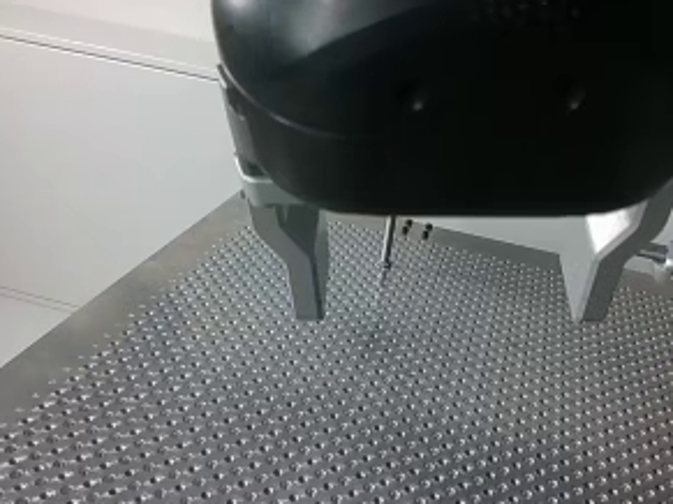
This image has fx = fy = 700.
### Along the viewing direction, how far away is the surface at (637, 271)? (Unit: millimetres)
Roughly 952 mm

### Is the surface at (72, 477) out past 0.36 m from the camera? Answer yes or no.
Yes

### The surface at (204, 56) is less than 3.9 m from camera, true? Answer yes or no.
Yes

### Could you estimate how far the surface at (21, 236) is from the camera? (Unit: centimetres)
Roughly 189.2 cm

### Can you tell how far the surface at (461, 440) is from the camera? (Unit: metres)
Roughly 0.598 m

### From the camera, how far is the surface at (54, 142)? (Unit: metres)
Roughly 1.743 m

